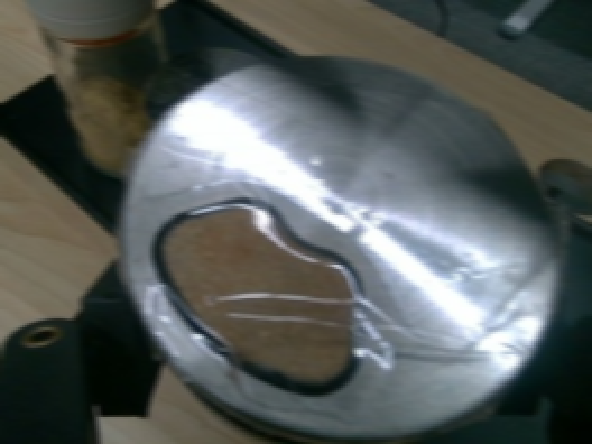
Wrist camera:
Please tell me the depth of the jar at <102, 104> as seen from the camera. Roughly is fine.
19 cm

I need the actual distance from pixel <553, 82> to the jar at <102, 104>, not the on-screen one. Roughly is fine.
169 cm

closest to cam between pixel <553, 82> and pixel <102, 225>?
Pixel <102, 225>

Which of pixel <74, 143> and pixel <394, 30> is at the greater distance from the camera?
Pixel <394, 30>

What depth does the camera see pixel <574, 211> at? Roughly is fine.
30 cm

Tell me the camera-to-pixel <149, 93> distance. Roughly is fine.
14 cm

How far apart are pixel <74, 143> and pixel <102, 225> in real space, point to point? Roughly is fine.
7 cm

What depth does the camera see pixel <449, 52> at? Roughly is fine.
37 cm

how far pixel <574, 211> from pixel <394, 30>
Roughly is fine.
22 cm

